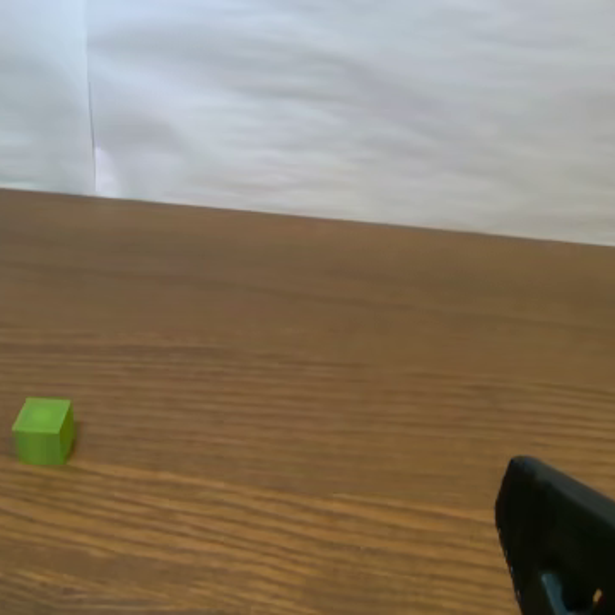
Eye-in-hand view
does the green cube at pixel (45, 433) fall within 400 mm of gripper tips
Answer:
yes
